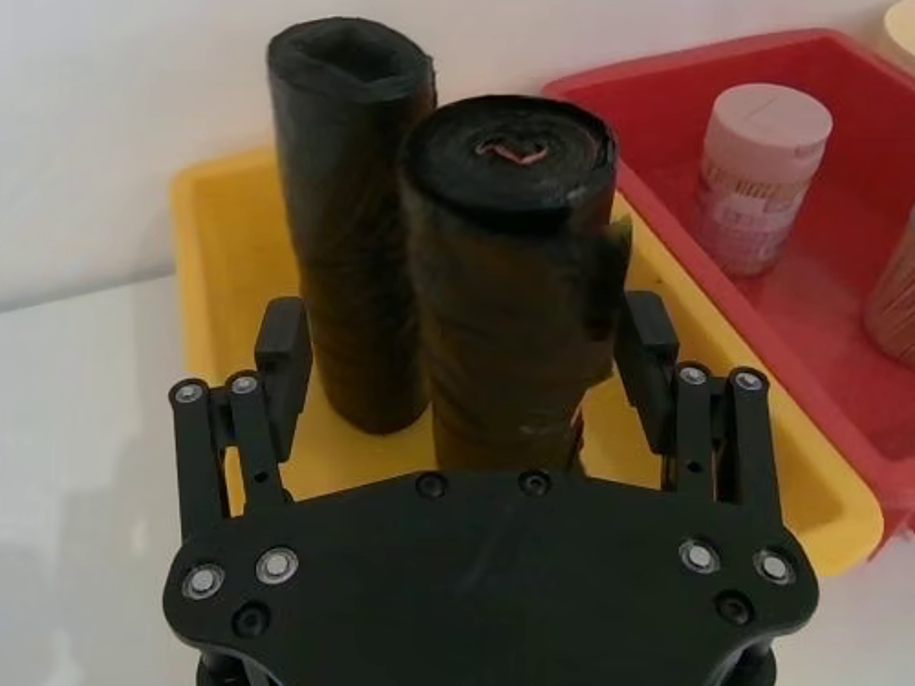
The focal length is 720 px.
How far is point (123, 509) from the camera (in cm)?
27.1
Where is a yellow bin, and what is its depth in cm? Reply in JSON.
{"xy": [235, 262], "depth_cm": 33.5}
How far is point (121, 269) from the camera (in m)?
0.34
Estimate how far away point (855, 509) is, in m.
0.20
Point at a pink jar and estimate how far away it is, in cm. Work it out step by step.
Position in the image: (767, 130)
Endpoints: (702, 161), (804, 196)
Size in the image = sqrt((804 - 702)^2 + (196 - 161)^2) = 108 px
True size ≈ 4.8 cm
Depth = focal length * true size / size in the image = 720 * 4.8 / 108 = 32.0 cm
